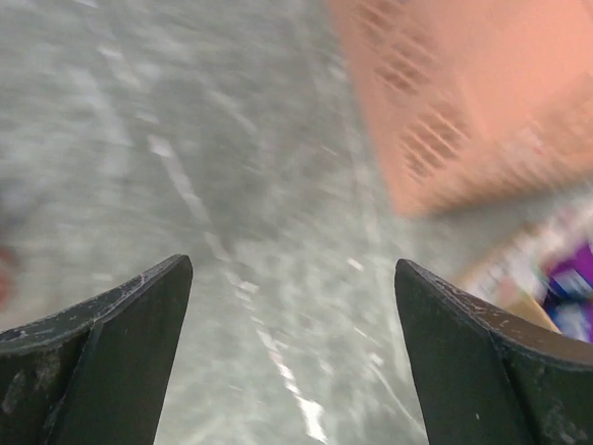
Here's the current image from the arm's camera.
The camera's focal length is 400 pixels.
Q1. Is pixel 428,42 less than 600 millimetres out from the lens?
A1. Yes

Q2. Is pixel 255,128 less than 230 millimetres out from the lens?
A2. No

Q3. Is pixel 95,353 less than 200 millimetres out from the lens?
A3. Yes

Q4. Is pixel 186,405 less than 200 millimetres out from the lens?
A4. No

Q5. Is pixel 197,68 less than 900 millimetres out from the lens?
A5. Yes

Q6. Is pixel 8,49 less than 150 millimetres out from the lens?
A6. No

